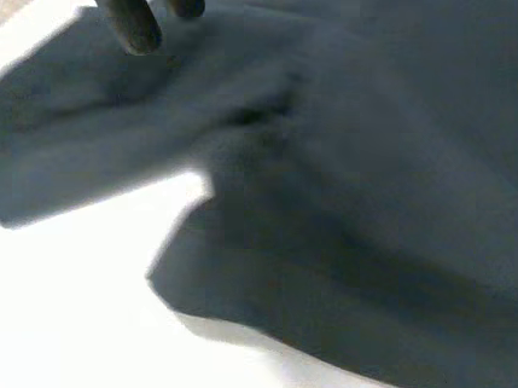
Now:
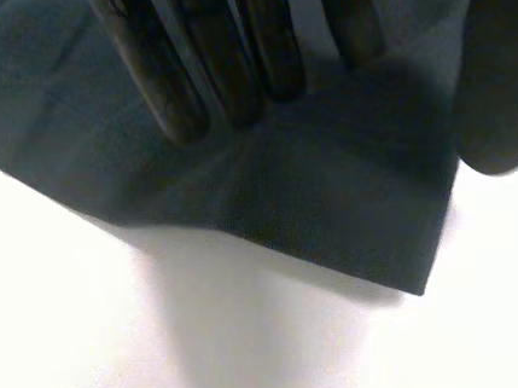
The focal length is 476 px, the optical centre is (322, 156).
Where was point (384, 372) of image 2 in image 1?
out of view
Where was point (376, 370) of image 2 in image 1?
out of view
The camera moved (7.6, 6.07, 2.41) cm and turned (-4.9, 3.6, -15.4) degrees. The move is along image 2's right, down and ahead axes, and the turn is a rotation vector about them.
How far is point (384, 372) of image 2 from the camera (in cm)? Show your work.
Match in image 1: out of view, so can't triangulate
Depth by eye ~ 20.1 cm
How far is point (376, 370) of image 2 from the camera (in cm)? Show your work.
Match in image 1: out of view, so can't triangulate
Depth by eye ~ 20.1 cm
